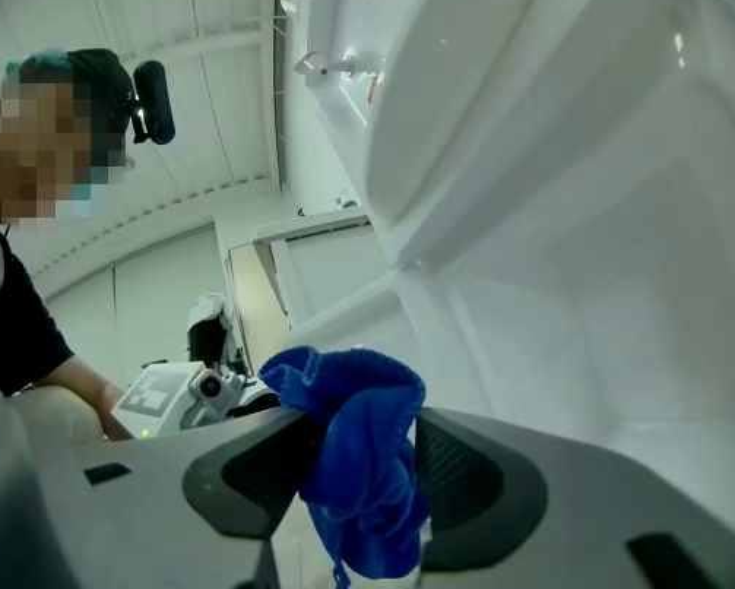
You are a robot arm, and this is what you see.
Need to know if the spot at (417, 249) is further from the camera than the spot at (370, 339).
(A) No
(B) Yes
A
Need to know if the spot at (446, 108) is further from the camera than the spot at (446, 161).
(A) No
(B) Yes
A
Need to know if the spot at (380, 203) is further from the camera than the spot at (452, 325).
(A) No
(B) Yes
A
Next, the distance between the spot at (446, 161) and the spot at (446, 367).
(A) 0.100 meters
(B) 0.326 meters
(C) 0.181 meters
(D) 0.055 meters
C
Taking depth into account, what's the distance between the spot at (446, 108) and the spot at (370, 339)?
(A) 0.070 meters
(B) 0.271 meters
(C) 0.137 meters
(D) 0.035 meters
B
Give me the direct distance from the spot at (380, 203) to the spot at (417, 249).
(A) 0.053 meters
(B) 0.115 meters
A
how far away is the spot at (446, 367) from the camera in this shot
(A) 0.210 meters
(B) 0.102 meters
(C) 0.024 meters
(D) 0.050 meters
A
